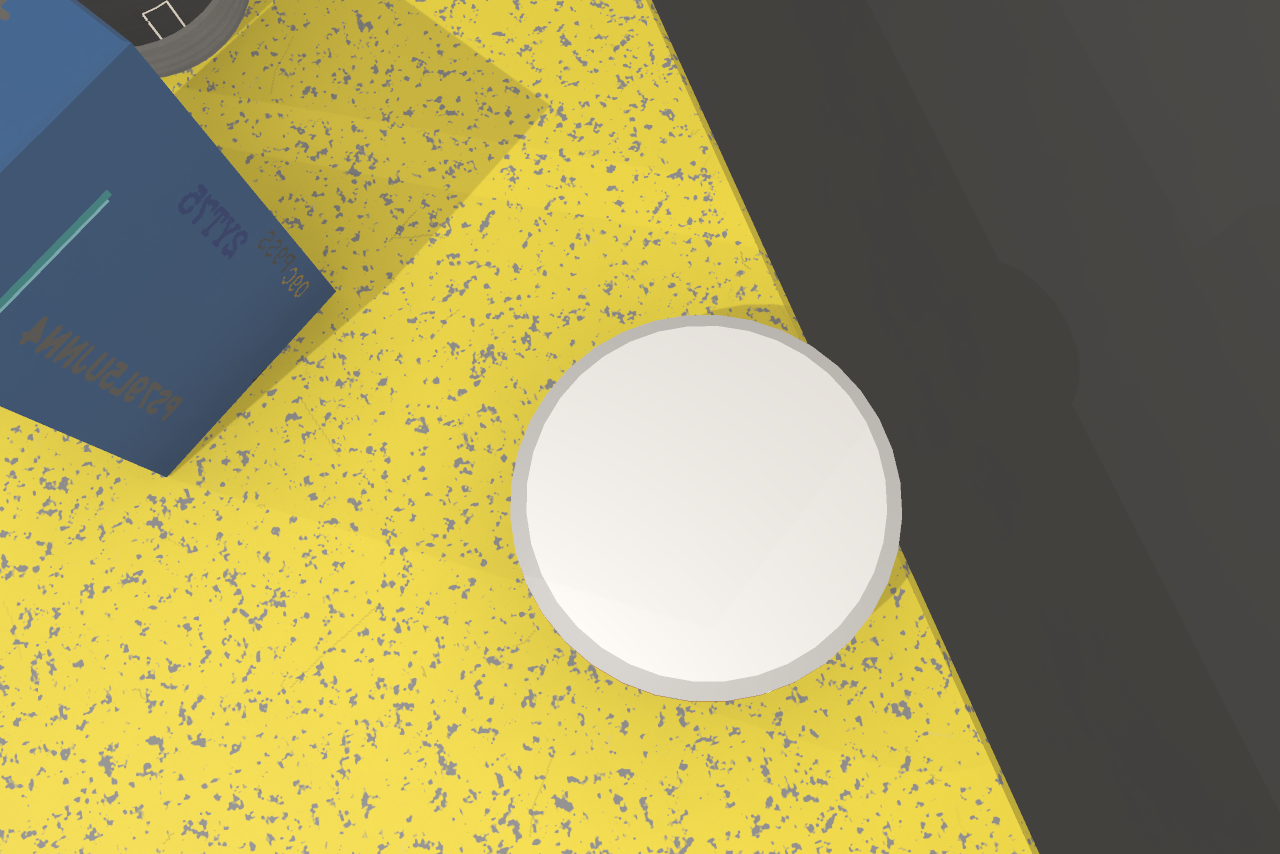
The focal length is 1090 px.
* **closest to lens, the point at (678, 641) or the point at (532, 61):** the point at (678, 641)
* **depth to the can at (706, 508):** 23.2 cm
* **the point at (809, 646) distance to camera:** 22.5 cm
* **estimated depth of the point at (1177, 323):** 45.2 cm
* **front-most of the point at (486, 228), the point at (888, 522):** the point at (888, 522)
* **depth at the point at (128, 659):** 26.2 cm
